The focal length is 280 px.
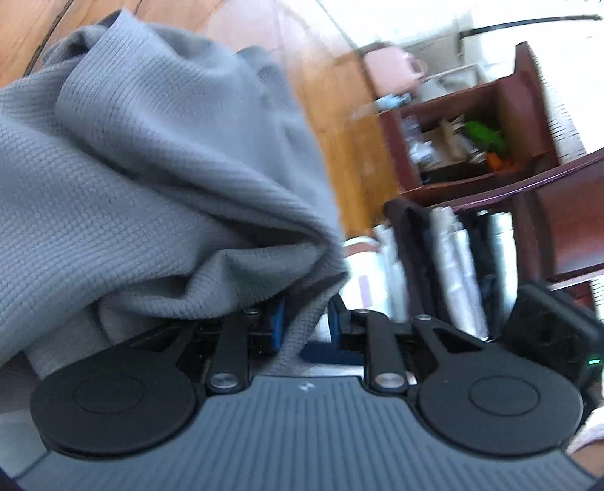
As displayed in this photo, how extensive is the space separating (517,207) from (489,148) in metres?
0.43

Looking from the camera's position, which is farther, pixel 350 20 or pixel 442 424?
pixel 350 20

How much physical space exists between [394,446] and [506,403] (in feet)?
0.10

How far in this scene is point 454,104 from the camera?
91.5cm

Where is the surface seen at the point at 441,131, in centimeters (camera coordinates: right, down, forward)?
(58.7, -50.2, 105.4)

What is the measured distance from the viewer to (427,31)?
1.02m

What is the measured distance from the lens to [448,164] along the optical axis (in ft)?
3.33

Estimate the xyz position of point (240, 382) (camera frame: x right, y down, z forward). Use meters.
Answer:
(-0.017, 0.034, 0.064)

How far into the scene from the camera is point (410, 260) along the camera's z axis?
1.663ft

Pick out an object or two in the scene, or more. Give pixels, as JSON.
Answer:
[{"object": "grey knit garment", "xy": [150, 170]}]

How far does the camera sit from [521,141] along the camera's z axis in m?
0.80

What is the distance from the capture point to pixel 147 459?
3.9 centimetres

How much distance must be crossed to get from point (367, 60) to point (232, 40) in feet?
3.61

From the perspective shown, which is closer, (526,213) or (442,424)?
(442,424)

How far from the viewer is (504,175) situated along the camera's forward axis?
0.88 metres

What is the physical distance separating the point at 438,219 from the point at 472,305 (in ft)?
0.57

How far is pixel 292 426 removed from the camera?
51mm
